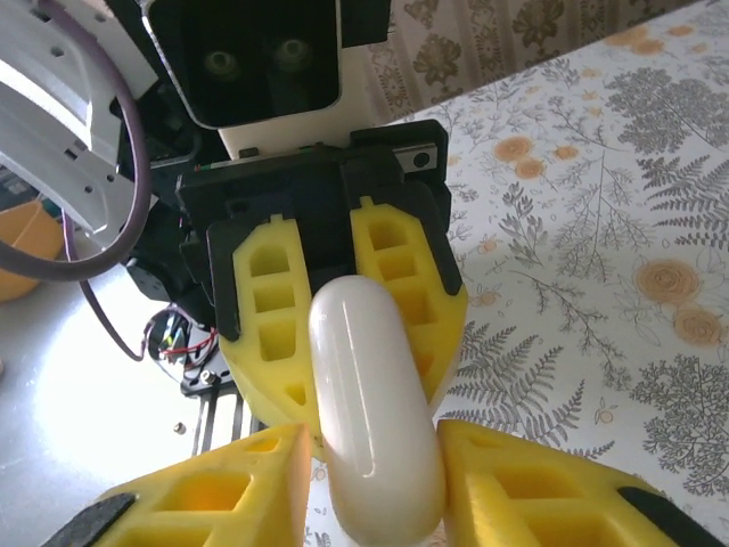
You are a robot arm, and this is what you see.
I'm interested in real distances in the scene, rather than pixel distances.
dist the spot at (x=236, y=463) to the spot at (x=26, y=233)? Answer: Around 76.6 centimetres.
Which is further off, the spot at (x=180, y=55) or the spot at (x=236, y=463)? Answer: The spot at (x=180, y=55), it's more distant.
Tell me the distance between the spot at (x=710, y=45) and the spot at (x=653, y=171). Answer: Roughly 19.9 centimetres.
